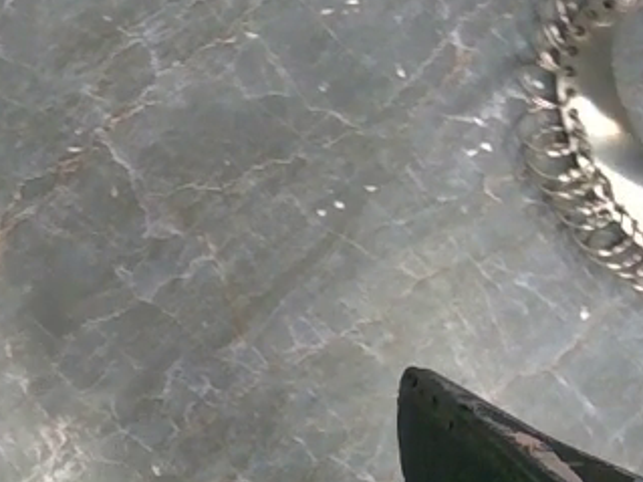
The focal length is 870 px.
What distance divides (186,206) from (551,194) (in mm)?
139

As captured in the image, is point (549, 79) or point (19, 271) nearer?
point (19, 271)

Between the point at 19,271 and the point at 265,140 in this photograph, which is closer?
the point at 19,271

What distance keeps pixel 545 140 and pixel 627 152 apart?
3.2 centimetres

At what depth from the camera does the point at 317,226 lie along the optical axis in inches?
13.20

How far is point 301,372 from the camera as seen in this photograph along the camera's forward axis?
1.088 feet

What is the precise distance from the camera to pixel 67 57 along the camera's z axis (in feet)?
1.041

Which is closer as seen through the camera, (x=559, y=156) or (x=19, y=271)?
(x=19, y=271)

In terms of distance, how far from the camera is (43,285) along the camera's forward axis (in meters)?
0.312

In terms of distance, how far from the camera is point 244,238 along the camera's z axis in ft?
1.080

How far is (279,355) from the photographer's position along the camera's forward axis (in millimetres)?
330

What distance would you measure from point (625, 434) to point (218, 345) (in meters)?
0.160

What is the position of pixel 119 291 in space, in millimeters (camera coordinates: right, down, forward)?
(-75, 19, 318)

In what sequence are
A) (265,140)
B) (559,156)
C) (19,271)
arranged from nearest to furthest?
(19,271), (265,140), (559,156)

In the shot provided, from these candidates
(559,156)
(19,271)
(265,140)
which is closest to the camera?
(19,271)

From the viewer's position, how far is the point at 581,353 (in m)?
0.355

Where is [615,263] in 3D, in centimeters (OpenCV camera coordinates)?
(10.9, 0.9, 35.9)

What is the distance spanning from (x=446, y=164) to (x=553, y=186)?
0.042 m

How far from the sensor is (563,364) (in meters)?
0.353

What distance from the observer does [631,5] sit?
36.4 centimetres

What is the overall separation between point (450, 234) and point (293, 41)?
0.094 m

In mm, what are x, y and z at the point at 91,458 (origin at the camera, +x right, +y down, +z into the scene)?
(-86, 81, 313)

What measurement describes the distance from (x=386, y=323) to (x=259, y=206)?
6.5cm
